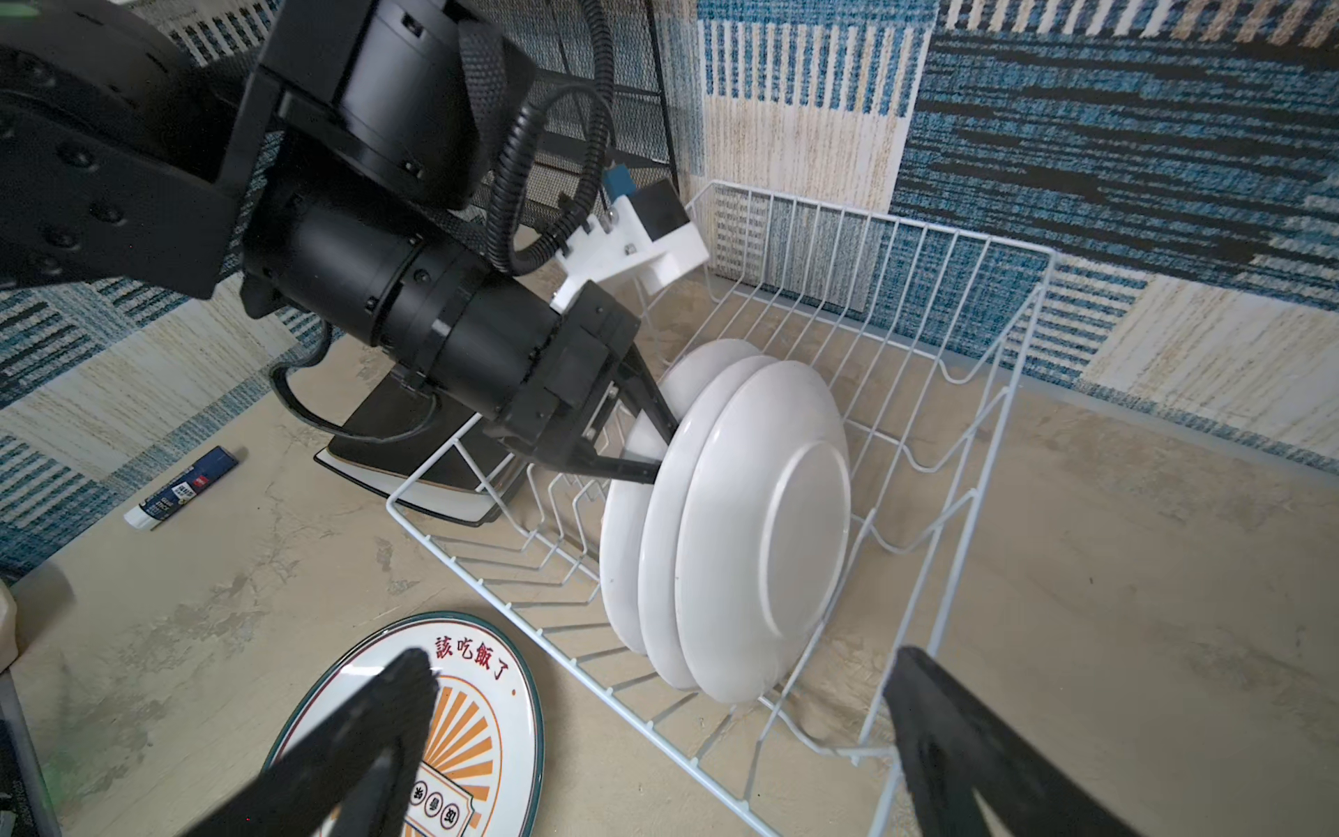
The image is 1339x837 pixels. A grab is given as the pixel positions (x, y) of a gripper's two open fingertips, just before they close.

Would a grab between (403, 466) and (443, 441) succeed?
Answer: No

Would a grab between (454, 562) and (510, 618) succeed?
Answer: No

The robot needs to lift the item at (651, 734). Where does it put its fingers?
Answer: [[467, 614], [514, 579]]

